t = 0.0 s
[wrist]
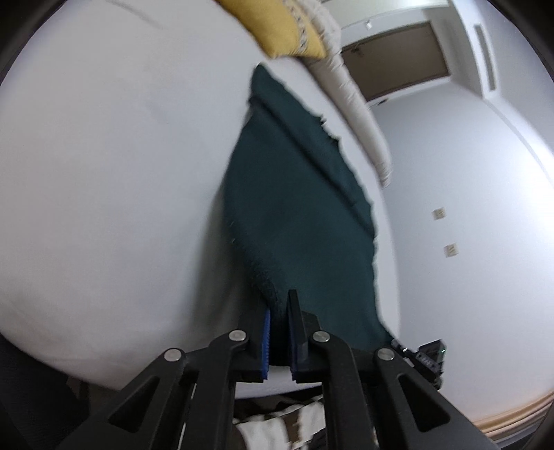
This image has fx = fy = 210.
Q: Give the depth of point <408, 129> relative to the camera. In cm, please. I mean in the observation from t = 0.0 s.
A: 164.7 cm
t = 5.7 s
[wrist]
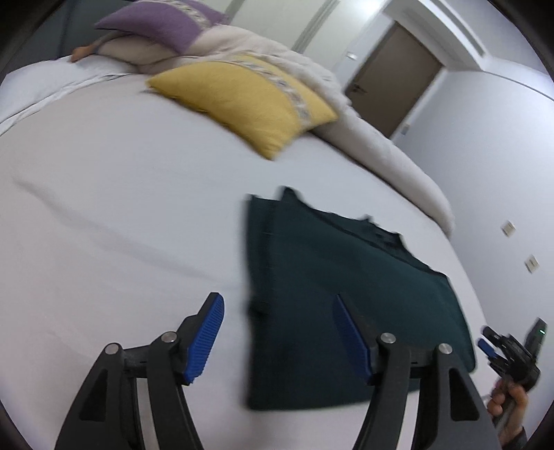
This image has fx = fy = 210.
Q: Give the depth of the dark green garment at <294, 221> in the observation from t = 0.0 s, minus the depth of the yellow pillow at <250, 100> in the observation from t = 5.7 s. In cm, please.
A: -10.5 cm
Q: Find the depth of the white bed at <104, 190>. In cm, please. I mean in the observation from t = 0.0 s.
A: 10.4 cm
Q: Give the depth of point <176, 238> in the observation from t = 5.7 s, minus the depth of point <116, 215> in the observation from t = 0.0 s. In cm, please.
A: 7.1 cm
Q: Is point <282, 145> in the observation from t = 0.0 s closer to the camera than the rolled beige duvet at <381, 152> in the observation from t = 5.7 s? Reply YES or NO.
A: YES
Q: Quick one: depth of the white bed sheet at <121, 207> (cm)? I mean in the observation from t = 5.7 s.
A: 16.7 cm
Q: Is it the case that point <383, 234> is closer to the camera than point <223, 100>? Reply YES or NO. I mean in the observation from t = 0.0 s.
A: NO
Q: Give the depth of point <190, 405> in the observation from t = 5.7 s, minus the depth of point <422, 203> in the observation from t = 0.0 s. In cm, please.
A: -126.4 cm
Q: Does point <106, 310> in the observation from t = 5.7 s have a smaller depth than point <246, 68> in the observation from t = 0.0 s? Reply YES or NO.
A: YES
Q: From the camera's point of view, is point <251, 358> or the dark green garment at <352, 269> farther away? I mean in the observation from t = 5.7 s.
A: the dark green garment at <352, 269>
